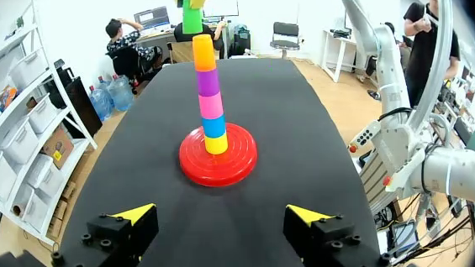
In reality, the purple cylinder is 3.4 centimeters wide.
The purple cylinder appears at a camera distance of 26.3 centimeters.
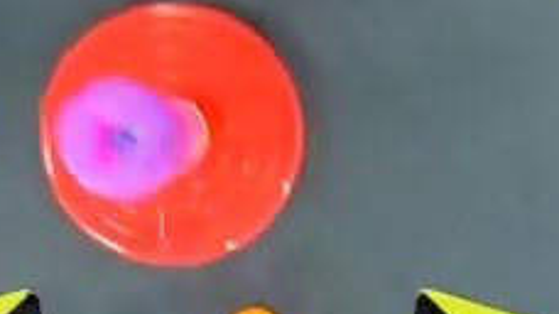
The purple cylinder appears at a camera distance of 13.4 centimeters.
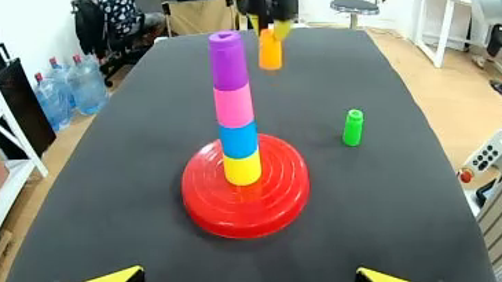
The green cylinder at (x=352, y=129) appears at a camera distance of 42.0 centimeters.
